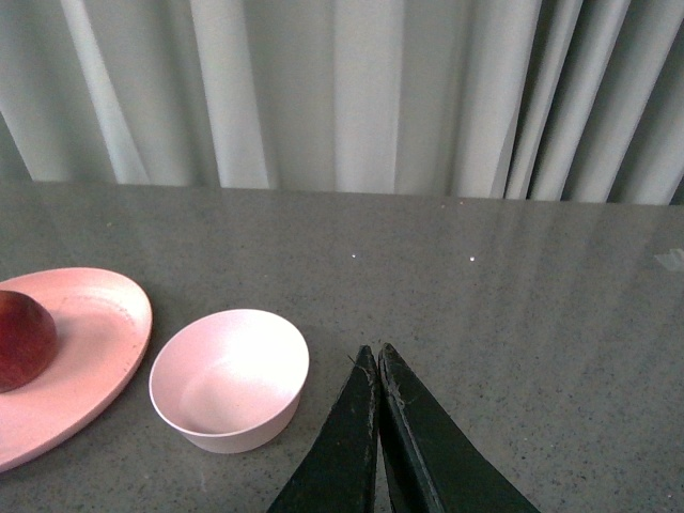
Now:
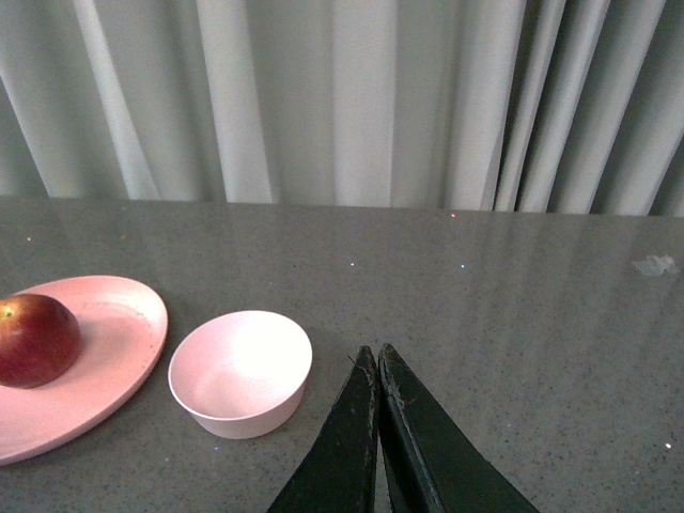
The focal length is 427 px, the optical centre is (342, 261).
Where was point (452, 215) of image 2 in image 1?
[460, 203]
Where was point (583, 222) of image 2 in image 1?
[600, 212]
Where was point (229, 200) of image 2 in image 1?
[223, 185]
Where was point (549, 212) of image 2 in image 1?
[564, 200]
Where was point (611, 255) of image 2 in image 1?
[631, 248]
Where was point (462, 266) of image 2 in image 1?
[471, 259]
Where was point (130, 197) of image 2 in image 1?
[118, 181]
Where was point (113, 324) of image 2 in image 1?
[95, 321]
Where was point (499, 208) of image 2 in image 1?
[511, 196]
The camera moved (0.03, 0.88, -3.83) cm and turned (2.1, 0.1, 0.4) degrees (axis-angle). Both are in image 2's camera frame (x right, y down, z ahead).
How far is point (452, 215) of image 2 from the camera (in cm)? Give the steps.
In image 1: (460, 203)
Lens distortion: small
Without the rotation = (460, 203) rotated by (-2.1, -0.1, -0.4) degrees = (458, 218)
Disparity in x = 458 - 452 = 6 px, too small to triangulate
Depth by eye ≈ 68.5 cm
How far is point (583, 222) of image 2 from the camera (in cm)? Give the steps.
In image 1: (600, 212)
Lens distortion: small
Without the rotation = (600, 212) rotated by (-2.1, -0.1, -0.4) degrees = (598, 226)
Disparity in x = 598 - 583 = 15 px
Pixels from centre = 598 - 342 = 256 px
Depth = (focal length * move right - pixels from centre * move ahead) / disparity = (427 * 0.03 - 256 * (-3.83)) / 15 = (12.81 - (-980.48)) / 15 = 993.29 / 15 = 66.2 cm
